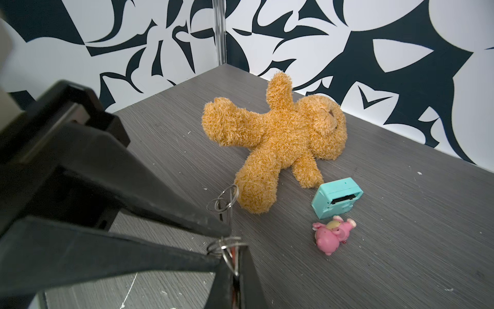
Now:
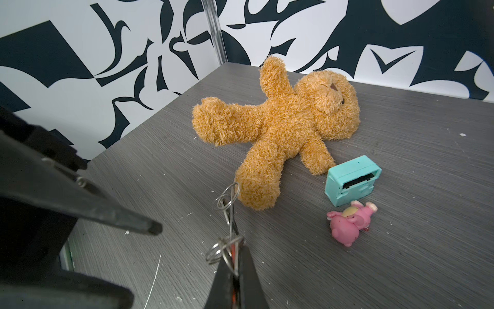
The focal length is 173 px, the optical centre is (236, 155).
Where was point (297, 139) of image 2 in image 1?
[293, 153]
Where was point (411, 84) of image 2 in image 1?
[384, 123]
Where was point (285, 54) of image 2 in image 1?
[284, 71]
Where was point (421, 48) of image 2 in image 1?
[397, 95]
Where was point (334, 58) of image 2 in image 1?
[327, 86]
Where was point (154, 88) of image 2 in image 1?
[149, 72]
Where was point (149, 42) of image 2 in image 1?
[152, 23]
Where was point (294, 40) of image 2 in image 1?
[294, 61]
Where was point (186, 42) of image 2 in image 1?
[190, 33]
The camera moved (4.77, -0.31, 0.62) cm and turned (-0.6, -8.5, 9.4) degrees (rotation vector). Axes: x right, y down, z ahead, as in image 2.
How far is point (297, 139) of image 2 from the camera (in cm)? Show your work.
Match in image 1: (293, 153)
Lens distortion: small
Corrected for the turn = (293, 153) rotated by (0.6, 8.5, -9.4) degrees = (322, 139)
Parallax in x = 322 - 297 = 25 px
Pixels from centre = 322 - 236 = 86 px
Depth = (focal length · move right - pixels from centre · move ahead) / parallax = (173 · 4.77 - 86 · 0.62) / 25 = (825.21 - 53.32) / 25 = 771.89 / 25 = 30.9 cm
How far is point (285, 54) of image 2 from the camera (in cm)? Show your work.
Match in image 1: (284, 71)
Lens distortion: small, but non-square pixels can throw off triangulation
Depth ≈ 59.5 cm
